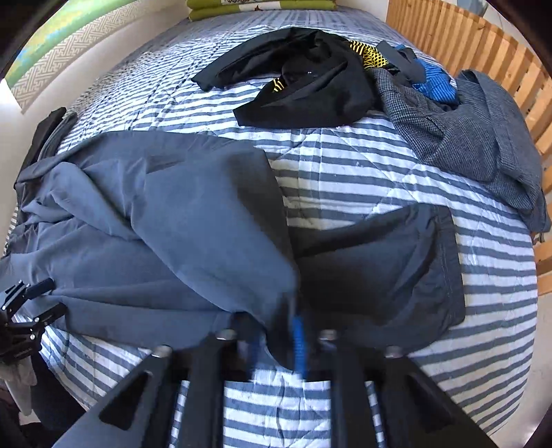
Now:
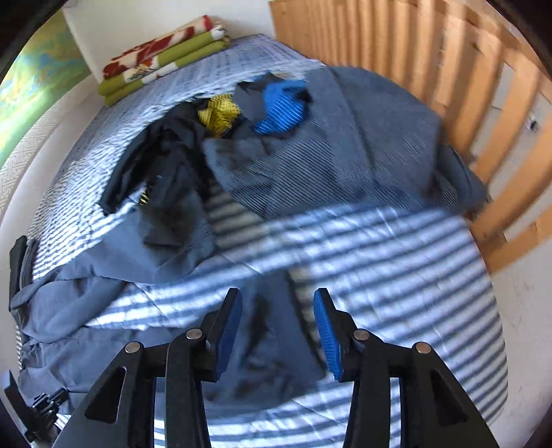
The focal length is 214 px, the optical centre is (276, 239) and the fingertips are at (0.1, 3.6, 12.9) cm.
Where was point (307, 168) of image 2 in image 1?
[470, 140]
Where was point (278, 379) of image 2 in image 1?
[440, 311]
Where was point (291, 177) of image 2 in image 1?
[458, 140]
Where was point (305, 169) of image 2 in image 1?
[468, 140]
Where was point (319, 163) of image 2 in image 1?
[477, 142]
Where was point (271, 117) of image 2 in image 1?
[429, 85]
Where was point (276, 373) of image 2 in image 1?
[442, 303]
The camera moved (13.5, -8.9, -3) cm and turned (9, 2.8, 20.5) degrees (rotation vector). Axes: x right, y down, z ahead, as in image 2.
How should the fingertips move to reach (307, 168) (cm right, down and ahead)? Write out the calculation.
Same point in image 1: (470, 140)
Lens distortion: too large to triangulate
Depth by eye: about 21.2 cm
Right of the camera: about 3.2 cm
Down from the camera: about -7.3 cm
Offset = (right, down, depth) - fingertips = (3.2, -7.3, 21.2) - (0.1, 3.6, 12.9) = (3.1, -10.9, 8.3) cm
Between the fingers? no
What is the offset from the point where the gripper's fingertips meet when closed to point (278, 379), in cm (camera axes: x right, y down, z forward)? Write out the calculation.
Same point in image 1: (440, 311)
Lens distortion: too large to triangulate
Depth by eye: about 16.0 cm
Right of the camera: about 0.2 cm
Down from the camera: about 12.5 cm
Offset = (right, down, depth) - fingertips = (0.2, 12.5, 16.0) - (0.1, 3.6, 12.9) = (0.1, 8.9, 3.1) cm
Between the fingers? no
